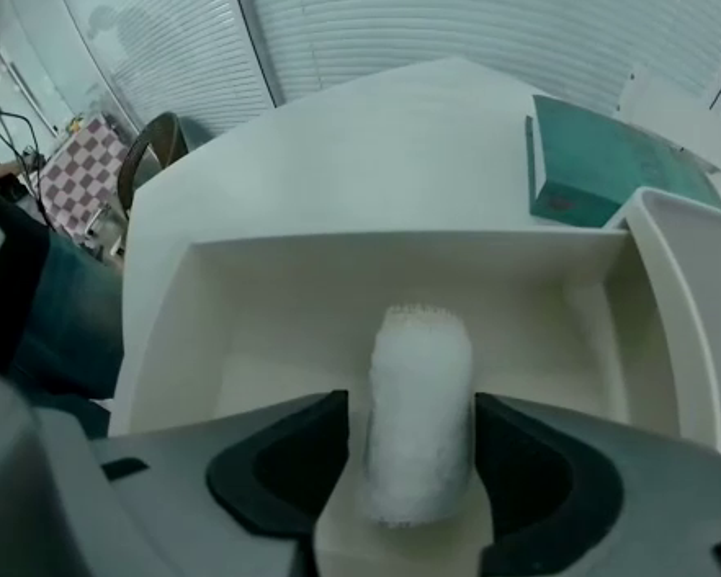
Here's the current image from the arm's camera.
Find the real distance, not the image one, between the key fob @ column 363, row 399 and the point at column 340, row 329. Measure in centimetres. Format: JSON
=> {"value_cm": null}
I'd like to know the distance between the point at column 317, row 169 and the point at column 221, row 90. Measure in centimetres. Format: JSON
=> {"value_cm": 83.0}
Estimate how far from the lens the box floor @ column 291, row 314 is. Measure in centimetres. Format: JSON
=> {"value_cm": 15.5}
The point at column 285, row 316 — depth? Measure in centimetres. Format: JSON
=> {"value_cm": 15.6}
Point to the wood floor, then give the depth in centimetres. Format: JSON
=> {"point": null, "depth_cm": null}
